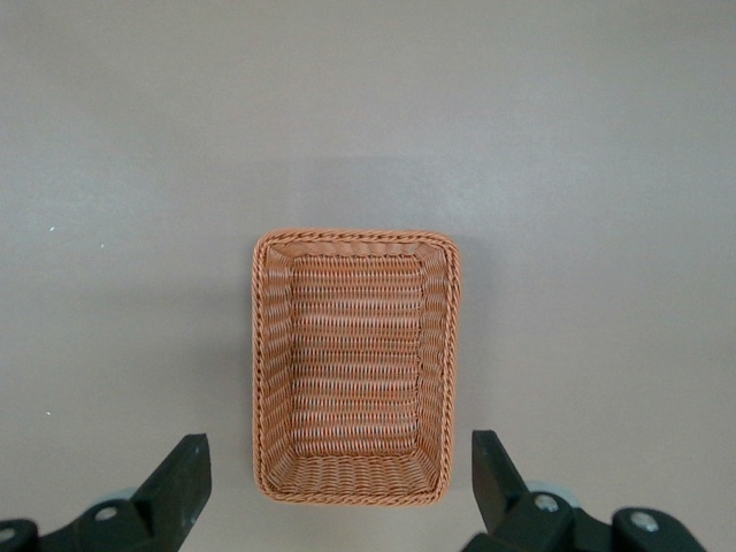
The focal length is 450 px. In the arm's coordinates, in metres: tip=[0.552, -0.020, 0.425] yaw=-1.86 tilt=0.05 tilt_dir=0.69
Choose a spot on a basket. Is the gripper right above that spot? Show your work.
Basket: pixel (357, 305)
Going straight down, the gripper lands at: (373, 295)
Offset right in the image ≈ -0.021 m
Offset up in the image ≈ -0.013 m
Image right, in the arm's axes = (cos(yaw), sin(yaw)) = (cos(-1.86), sin(-1.86)) = (-0.285, -0.958)
Image up, in the arm's axes = (-sin(yaw), cos(yaw)) = (0.958, -0.285)
Move = offset right · image right + offset up · image up = -0.021 · (-0.285, -0.958) + (-0.013) · (0.958, -0.285) = (-0.006, 0.024) m
New position = tip + move = (0.552, -0.020) + (-0.006, 0.024) = (0.546, 0.004) m
Length of the move = √((-0.006)² + 0.024²) = 0.025 m
Lined up (within 0.02 m)? 0.025 ≥ 0.02, so no
